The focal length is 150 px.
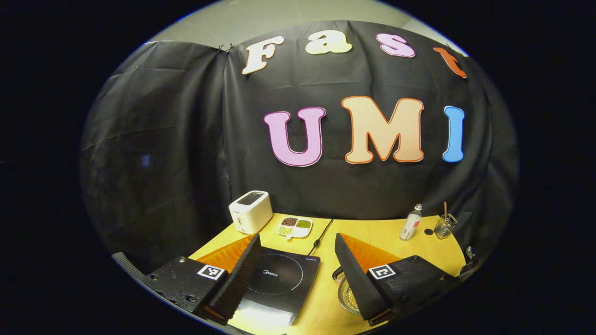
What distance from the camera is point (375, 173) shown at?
1.854ft

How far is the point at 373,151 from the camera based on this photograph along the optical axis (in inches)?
21.13

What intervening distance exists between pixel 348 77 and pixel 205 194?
932 millimetres

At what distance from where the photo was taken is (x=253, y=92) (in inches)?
25.06

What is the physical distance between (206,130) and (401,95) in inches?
37.40

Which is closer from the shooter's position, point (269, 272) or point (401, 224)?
point (269, 272)

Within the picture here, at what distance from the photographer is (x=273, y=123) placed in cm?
64.4

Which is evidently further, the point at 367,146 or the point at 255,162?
the point at 255,162

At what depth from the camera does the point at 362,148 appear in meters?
0.544

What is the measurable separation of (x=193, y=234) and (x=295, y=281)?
57.5 centimetres

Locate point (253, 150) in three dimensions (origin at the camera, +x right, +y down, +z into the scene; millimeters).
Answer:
(-230, -115, 728)

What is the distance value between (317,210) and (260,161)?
0.395 metres

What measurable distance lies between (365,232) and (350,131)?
1.629 feet

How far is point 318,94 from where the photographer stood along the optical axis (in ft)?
1.747

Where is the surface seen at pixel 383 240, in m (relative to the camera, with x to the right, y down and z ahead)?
(0.353, 0.329, 0.482)

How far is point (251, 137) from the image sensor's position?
71.2 cm

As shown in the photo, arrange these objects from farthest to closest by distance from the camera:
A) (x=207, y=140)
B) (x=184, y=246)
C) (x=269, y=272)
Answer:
(x=207, y=140), (x=184, y=246), (x=269, y=272)

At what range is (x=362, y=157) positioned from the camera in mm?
553

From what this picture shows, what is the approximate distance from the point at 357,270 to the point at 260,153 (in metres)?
0.707

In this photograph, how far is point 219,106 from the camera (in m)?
0.710

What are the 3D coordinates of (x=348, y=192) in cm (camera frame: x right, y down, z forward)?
(22.4, 11.1, 62.8)

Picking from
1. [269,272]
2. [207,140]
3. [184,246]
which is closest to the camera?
[269,272]

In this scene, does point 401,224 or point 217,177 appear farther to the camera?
point 217,177
